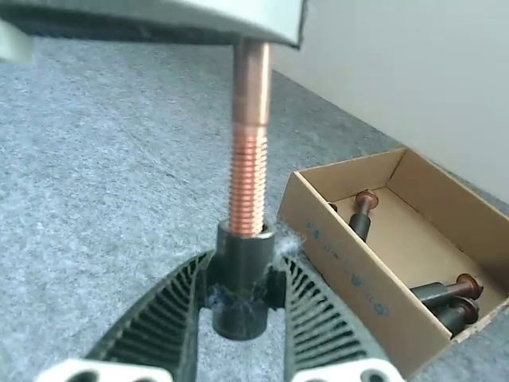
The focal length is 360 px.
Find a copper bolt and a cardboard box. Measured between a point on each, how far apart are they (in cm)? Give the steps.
Copper bolt: pixel (251, 56), depth ≈ 9.4 cm
Cardboard box: pixel (433, 232), depth ≈ 34.6 cm
Gap across the image ≈ 18.3 cm
Depth gap = 34.6 - 9.4 = 25.2 cm
Distance = √(gap across the image² + depth gap²) = √(18.3² + 25.2²) = 31.1 cm
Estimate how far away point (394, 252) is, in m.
0.314
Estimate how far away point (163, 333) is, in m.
0.087
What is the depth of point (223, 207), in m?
0.315
